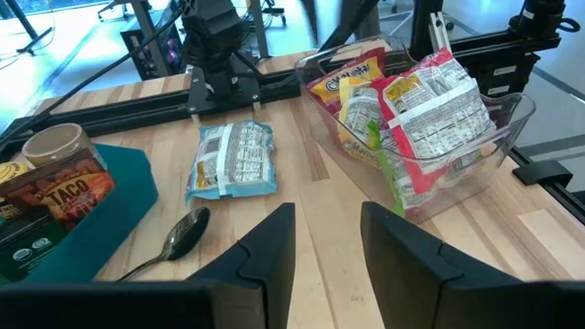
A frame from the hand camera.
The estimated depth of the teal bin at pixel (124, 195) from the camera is 0.366 m.
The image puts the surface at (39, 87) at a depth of 2.884 m.
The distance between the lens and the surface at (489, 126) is 0.323 m.
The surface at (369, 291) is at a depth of 0.298 m.
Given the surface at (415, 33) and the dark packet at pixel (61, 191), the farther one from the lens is the surface at (415, 33).
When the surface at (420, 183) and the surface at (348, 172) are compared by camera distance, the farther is the surface at (348, 172).
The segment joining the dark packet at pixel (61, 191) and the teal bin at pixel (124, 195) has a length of 0.057 m.
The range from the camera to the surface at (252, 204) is 0.400 m.
